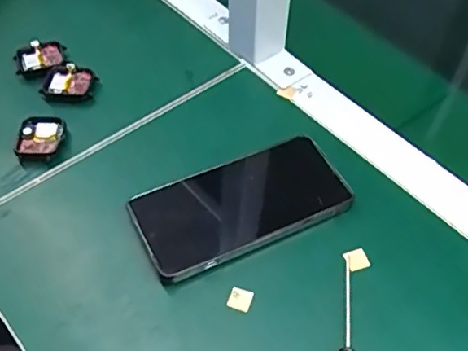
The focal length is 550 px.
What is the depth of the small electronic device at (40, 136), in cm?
45.6
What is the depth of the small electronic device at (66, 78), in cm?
49.0
